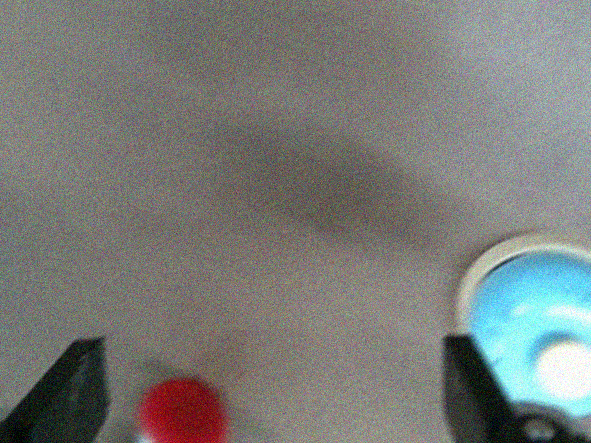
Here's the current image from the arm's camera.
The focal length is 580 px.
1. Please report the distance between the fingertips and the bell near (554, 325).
roughly 9.2 cm
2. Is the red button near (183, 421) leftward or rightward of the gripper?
left
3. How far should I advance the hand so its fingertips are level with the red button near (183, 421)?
roughly 6.3 cm
